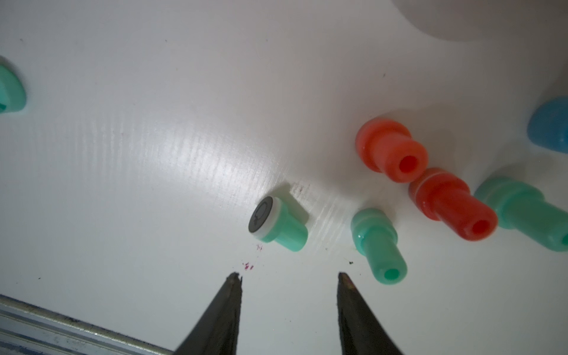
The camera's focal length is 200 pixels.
**Question:** Would someone who claims the round red plastic cap near (389, 152) lies right of the image centre be mistaken?
**Answer:** No

**Question:** Splitting the photo down the middle, which half would be wrong to throw away if the round red plastic cap near (389, 152) is needed, left or right?
**Answer:** Right

